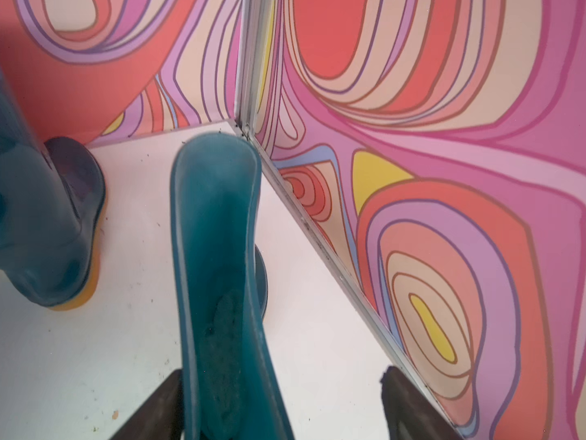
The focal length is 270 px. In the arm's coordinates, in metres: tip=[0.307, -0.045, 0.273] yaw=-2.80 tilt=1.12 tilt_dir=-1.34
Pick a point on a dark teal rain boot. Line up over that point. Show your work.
Dark teal rain boot: at (6, 197)
Where the gripper would land: (233, 425)
Offset right in the picture ≈ -0.205 m
Offset up in the picture ≈ 0.126 m
Picture right, in the arm's axes = (cos(yaw), sin(yaw)) = (cos(-2.80), sin(-2.80)) = (-0.942, -0.335)
Picture up, in the arm's axes = (-sin(yaw), cos(yaw)) = (0.335, -0.942)
Move = offset right × picture right + offset up × picture up = -0.205 × (-0.942, -0.335) + 0.126 × (0.335, -0.942) = (0.235, -0.050) m
Goal = tip + move = (0.307, -0.045) + (0.235, -0.050) = (0.542, -0.095) m
Length of the move = √(0.235² + (-0.050)²) = 0.240 m
Lined up before moving (within 0.02 m)? 0.240 ≥ 0.02, so no
